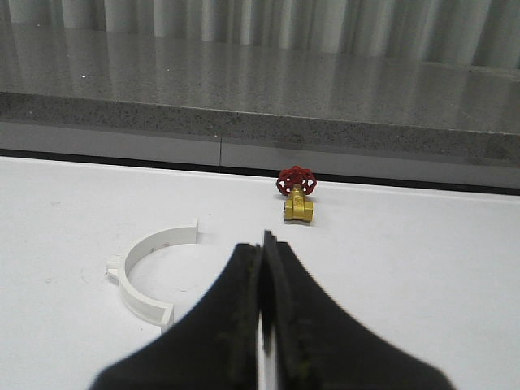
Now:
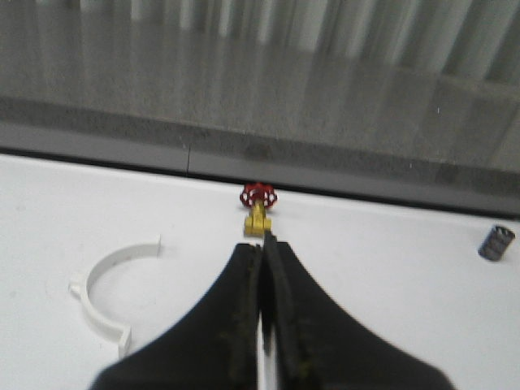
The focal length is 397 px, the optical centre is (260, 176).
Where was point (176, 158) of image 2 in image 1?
[208, 150]
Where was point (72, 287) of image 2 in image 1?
[110, 270]
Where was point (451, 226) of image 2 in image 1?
[507, 204]
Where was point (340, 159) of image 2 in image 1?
[380, 139]
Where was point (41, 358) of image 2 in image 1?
[80, 341]
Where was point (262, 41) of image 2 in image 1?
[285, 46]
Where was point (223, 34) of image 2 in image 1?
[245, 43]
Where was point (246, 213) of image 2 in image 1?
[285, 200]
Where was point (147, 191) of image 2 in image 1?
[180, 183]
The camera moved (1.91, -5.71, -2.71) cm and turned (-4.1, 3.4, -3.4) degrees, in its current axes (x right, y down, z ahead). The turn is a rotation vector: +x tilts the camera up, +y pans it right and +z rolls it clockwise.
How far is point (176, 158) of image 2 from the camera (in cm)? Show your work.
Match in image 1: (208, 150)
Lens distortion: small
Without the rotation = (208, 150) rotated by (4.1, -3.4, 3.4) degrees = (186, 117)
Parallax in y = 117 - 158 = -41 px
Pixels from centre = 117 - 176 = -59 px
Depth = (focal length * move down - pixels from centre * move ahead) / parallax = (397 * (-5.71) - (-59) * (-2.71)) / (-41) = (-2266.87 - 159.89) / (-41) = -2426.76 / (-41) = 59.2 cm
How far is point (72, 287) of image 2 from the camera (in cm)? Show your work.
Match in image 1: (110, 270)
Lens distortion: small
Without the rotation = (110, 270) rotated by (4.1, -3.4, 3.4) degrees = (80, 233)
Parallax in y = 233 - 287 = -54 px
Pixels from centre = 233 - 176 = 57 px
Depth = (focal length * move down - pixels from centre * move ahead) / parallax = (397 * (-5.71) - 57 * (-2.71)) / (-54) = (-2266.87 - (-154.47)) / (-54) = -2112.4 / (-54) = 39.1 cm
